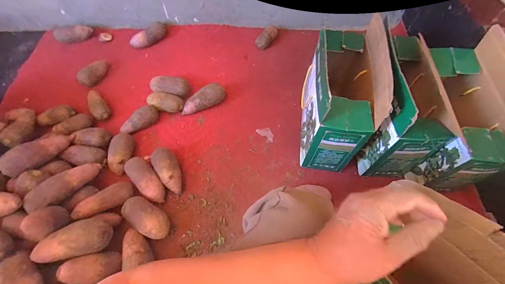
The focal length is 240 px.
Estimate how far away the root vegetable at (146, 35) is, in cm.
108.4
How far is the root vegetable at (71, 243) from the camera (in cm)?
61.8
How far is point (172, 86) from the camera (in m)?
0.913
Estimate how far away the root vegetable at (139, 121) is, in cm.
89.1
